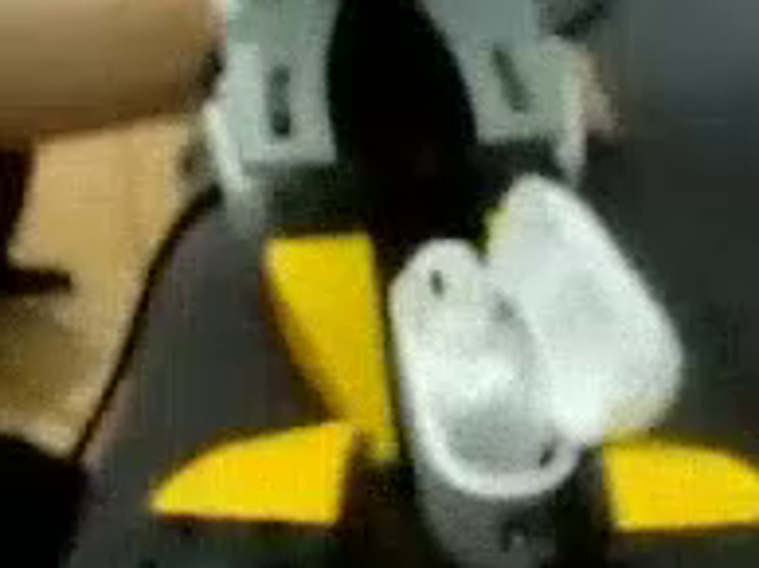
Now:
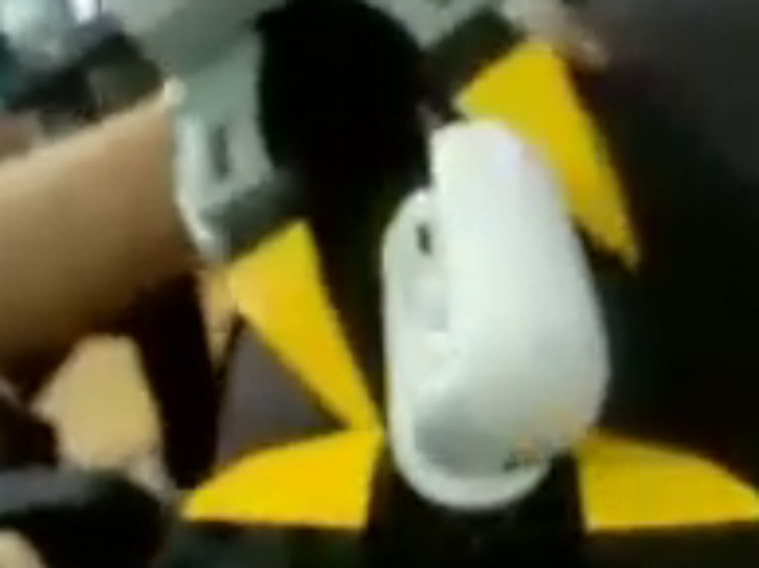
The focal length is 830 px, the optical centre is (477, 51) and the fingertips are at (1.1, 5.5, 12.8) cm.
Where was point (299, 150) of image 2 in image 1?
[358, 144]
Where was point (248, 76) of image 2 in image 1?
[318, 35]
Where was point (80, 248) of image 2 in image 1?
[43, 84]
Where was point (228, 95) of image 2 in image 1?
[294, 44]
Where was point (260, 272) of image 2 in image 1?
[309, 253]
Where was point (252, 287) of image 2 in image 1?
[297, 263]
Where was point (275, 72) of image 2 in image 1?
[342, 46]
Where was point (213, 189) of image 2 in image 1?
[268, 142]
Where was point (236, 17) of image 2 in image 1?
out of view
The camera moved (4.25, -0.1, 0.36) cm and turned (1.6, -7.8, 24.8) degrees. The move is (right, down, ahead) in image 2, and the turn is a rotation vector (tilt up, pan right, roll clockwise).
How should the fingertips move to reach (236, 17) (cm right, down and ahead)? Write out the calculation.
Match in image 1: out of view, so can't triangulate
Depth by eye ≈ 21.0 cm
Right of the camera ≈ -6.3 cm
Down from the camera ≈ -0.9 cm
Offset = (right, down, depth) - fingertips = (-6.3, -0.9, 21.0) - (1.1, 5.5, 12.8) = (-7.4, -6.4, 8.2) cm
Between the fingers? no
